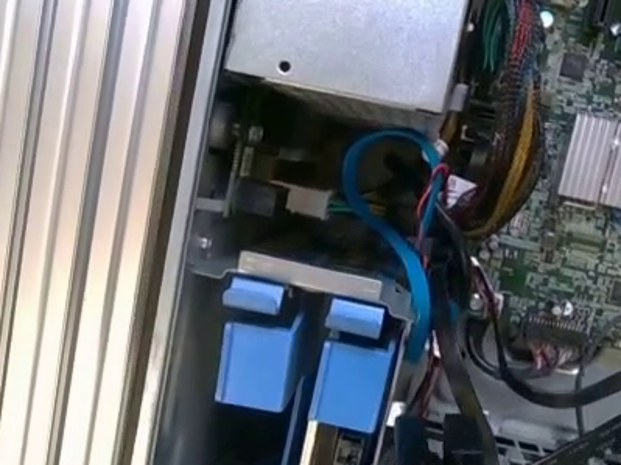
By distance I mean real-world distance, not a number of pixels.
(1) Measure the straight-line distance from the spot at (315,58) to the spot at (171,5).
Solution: 20.9 centimetres
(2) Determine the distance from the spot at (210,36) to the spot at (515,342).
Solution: 21.9 centimetres
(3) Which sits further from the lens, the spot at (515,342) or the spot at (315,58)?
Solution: the spot at (515,342)
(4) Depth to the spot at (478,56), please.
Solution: 28.2 centimetres
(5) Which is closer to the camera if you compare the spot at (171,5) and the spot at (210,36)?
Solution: the spot at (210,36)
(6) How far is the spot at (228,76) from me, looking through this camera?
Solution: 18.3 centimetres
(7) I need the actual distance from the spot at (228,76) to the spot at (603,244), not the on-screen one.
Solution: 21.0 centimetres
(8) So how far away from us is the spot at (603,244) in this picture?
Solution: 29.5 centimetres
